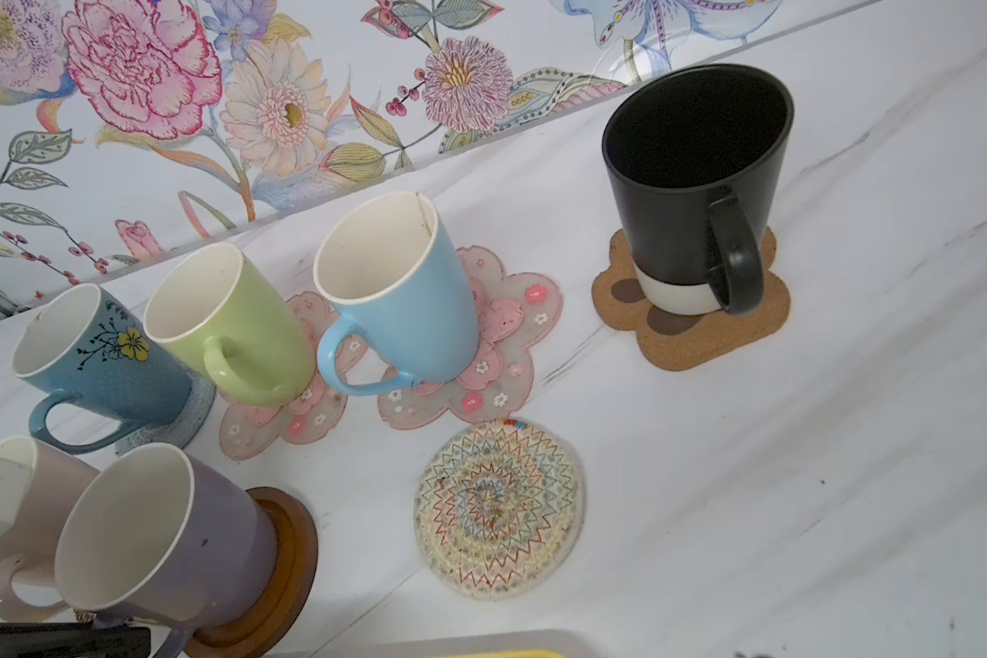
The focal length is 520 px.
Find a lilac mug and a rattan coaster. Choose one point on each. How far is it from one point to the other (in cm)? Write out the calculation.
Lilac mug: pixel (176, 579), depth ≈ 26.9 cm
Rattan coaster: pixel (500, 492), depth ≈ 31.1 cm
Difference across the image ≈ 17.3 cm
Depth difference = 31.1 − 26.9 = 4.2 cm
Distance = √(difference across the image² + depth difference²) = √(17.3² + 4.2²) = 17.8 cm
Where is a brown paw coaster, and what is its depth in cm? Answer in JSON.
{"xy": [679, 342], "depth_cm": 31.7}
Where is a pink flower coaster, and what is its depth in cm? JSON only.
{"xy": [521, 303], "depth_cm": 38.5}
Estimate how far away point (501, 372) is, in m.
0.36
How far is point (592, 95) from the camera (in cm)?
51.0
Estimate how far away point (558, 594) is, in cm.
27.7
